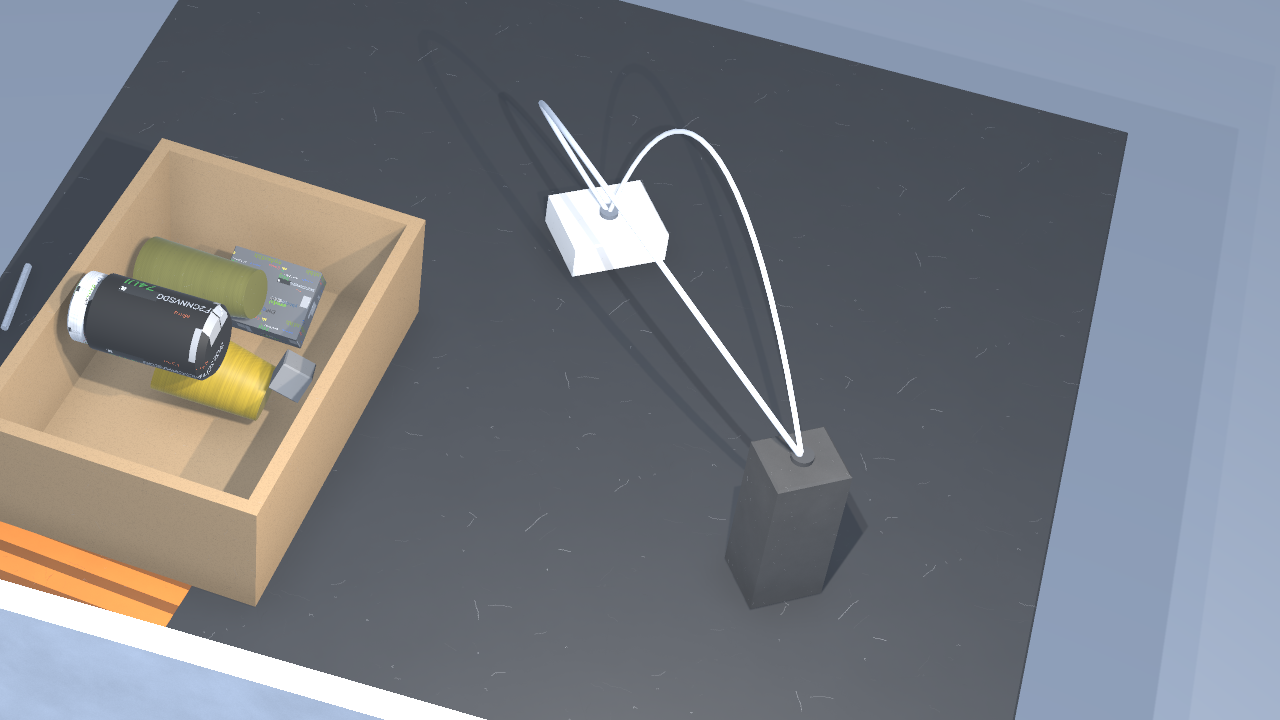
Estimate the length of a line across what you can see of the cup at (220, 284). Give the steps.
True span ≈ 12.1 cm
Endpoints: (138, 257), (265, 299)
Apparent span = √((265 − 138)² + (299 − 257)²) = 134 px
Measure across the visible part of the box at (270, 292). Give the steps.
True span ≈ 7.2 cm
Endpoints: (258, 334), (281, 260)
Apparent span = √((281 − 258)² + (334 − 260)²) = 77 px
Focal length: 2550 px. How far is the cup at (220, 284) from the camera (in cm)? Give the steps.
Depth = focal length × true span ÷ apparent span = 2550 × 12.1 ÷ 134 = 230.3 cm
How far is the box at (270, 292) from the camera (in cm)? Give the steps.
Depth = focal length × true span ÷ apparent span = 2550 × 7.2 ÷ 77 = 238.4 cm
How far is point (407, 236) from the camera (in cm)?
230.4
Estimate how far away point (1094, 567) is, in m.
3.12
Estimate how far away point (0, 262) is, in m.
3.26
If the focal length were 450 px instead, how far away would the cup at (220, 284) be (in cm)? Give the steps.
Depth = focal length × true span ÷ apparent span = 450 × 12.1 ÷ 134 = 40.6 cm
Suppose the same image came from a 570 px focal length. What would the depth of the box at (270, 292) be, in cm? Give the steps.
Depth = focal length × true span ÷ apparent span = 570 × 7.2 ÷ 77 = 53.3 cm
